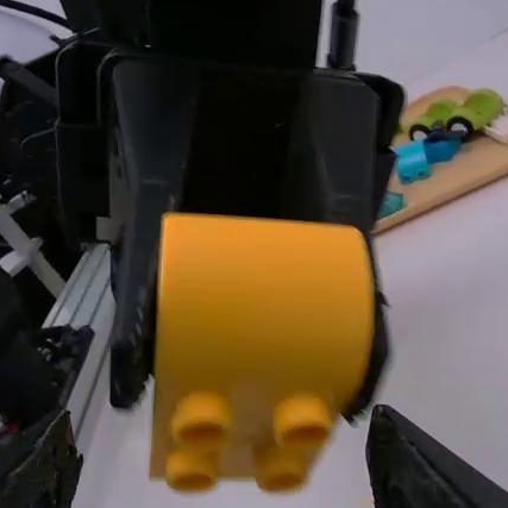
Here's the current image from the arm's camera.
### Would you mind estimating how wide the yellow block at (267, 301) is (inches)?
1.2 in

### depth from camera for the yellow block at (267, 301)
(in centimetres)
6.8 cm

